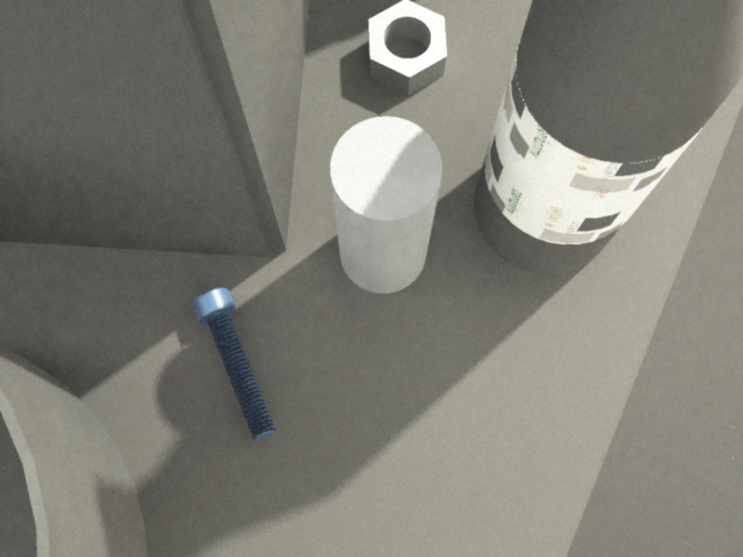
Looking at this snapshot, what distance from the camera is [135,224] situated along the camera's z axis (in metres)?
0.339

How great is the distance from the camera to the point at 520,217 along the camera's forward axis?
0.322 metres

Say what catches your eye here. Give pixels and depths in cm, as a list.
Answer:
- bolt [234, 358]: 34.7 cm
- nut [408, 27]: 39.0 cm

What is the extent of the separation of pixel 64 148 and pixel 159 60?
0.233 feet

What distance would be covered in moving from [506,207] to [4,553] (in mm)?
227

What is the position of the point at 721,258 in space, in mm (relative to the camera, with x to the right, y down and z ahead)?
(482, -28, 1235)

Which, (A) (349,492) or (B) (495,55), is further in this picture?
(B) (495,55)

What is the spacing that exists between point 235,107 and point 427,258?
143 millimetres

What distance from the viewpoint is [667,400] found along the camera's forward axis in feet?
3.877

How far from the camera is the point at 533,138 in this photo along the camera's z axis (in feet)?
0.884

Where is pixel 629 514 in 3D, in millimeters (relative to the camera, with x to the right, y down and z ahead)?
(329, 301, 1142)

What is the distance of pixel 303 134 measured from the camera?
38.5 cm

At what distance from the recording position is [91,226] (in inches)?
13.56

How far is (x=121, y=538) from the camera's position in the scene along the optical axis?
30.3 centimetres

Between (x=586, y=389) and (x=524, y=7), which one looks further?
(x=524, y=7)

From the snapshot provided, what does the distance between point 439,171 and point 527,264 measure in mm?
91

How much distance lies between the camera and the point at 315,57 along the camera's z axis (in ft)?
1.297

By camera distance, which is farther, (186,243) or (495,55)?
(495,55)
